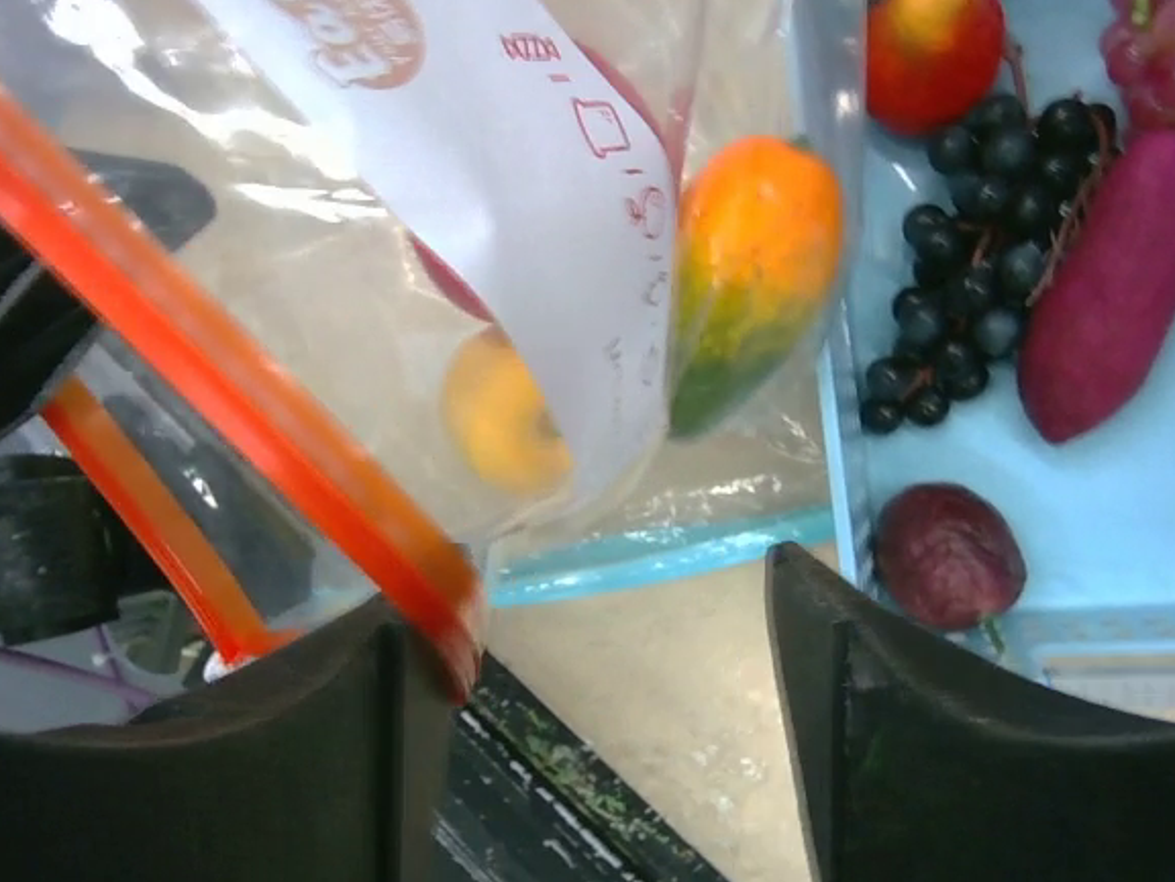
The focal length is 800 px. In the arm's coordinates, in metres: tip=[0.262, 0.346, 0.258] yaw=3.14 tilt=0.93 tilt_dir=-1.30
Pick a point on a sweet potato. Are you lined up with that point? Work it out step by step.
Sweet potato: pixel (1110, 303)
Spot straight below the gripper: (797, 501)
Offset right in the picture ≈ 0.119 m
Offset up in the picture ≈ 0.073 m
Picture right, in the arm's axes = (cos(yaw), sin(yaw)) = (cos(3.14), sin(3.14)) = (-1.000, 0.002)
Picture up, in the arm's axes = (-sin(yaw), cos(yaw)) = (-0.002, -1.000)
Move = offset right · picture right + offset up · picture up = 0.119 · (-1.000, 0.002) + 0.073 · (-0.002, -1.000) = (-0.119, -0.073) m
Goal = tip + move = (0.262, 0.346) + (-0.119, -0.073) = (0.143, 0.273) m
Distance to move = √((-0.119)² + (-0.073)²) = 0.140 m
Lined up (within 0.02 m)? 0.140 ≥ 0.02, so no
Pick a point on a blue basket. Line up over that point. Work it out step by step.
Blue basket: pixel (1137, 517)
Spot straight below the gripper: (797, 501)
Offset right in the picture ≈ 0.139 m
Offset up in the picture ≈ -0.006 m
Picture right, in the arm's axes = (cos(yaw), sin(yaw)) = (cos(3.14), sin(3.14)) = (-1.000, 0.002)
Picture up, in the arm's axes = (-sin(yaw), cos(yaw)) = (-0.002, -1.000)
Move = offset right · picture right + offset up · picture up = 0.139 · (-1.000, 0.002) + (-0.006) · (-0.002, -1.000) = (-0.139, 0.006) m
Goal = tip + move = (0.262, 0.346) + (-0.139, 0.006) = (0.123, 0.352) m
Distance to move = √((-0.139)² + 0.006²) = 0.139 m
Lined up to begin with (within 0.02 m)? 0.139 ≥ 0.02, so no
